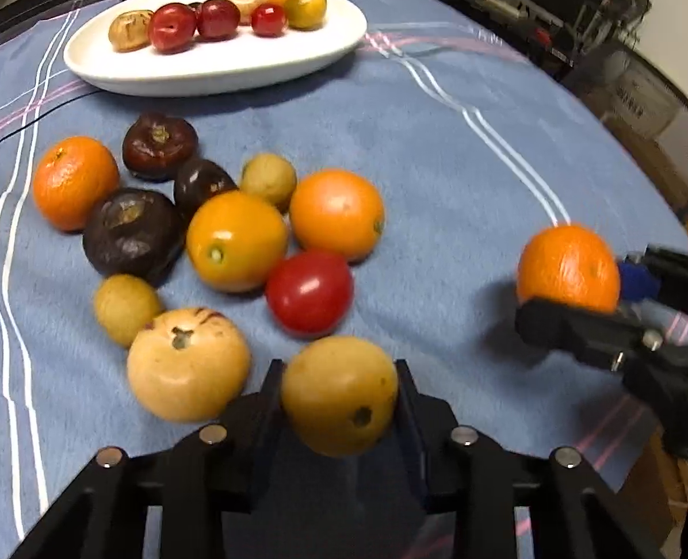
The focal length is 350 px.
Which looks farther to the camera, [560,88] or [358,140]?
[560,88]

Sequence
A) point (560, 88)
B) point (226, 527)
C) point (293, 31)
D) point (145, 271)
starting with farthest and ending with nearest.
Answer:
point (560, 88) → point (293, 31) → point (145, 271) → point (226, 527)

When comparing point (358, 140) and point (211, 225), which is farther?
point (358, 140)

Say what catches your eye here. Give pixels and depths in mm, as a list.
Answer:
- yellowish fruit (340, 395): 94 mm

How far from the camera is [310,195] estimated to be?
133 mm

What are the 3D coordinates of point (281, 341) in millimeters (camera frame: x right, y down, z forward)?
(-24, 23, 130)

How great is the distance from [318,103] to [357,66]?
7.1cm

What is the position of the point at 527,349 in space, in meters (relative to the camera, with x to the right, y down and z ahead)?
(0.085, 0.032, 0.146)

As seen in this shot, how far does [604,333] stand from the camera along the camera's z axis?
0.285ft

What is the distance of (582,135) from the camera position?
0.269 meters

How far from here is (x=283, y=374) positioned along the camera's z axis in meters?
0.107

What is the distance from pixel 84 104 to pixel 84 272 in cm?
15.1

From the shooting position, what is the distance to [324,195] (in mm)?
132

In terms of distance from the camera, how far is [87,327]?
115 mm

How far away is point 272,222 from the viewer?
0.122 m

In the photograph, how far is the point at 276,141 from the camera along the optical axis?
182 mm

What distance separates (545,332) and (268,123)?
177 millimetres

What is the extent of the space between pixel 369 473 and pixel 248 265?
0.273ft
